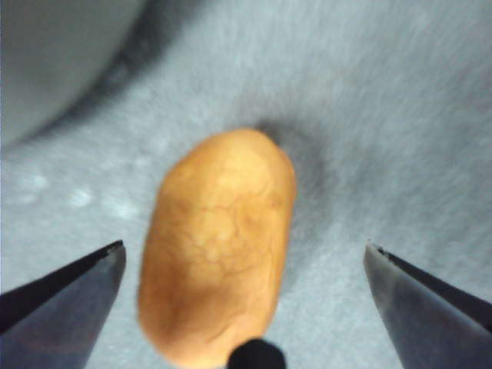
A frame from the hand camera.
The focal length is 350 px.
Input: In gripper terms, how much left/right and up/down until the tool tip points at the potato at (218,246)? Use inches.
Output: 0.4 in left; 0.5 in up.
